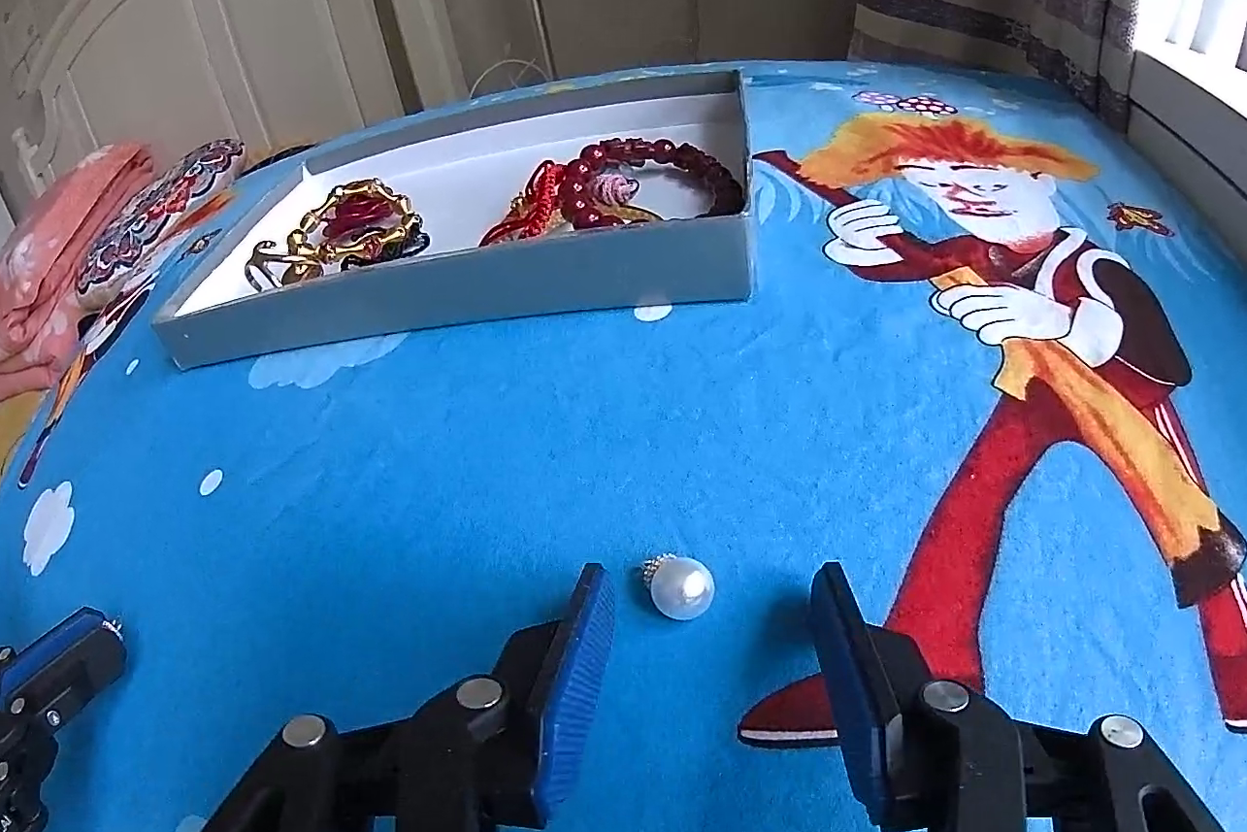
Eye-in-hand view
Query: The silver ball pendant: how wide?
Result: 0.6 inches
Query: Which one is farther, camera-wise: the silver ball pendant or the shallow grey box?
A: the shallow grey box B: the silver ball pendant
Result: A
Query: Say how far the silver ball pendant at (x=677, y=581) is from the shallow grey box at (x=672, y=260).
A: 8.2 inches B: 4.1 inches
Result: B
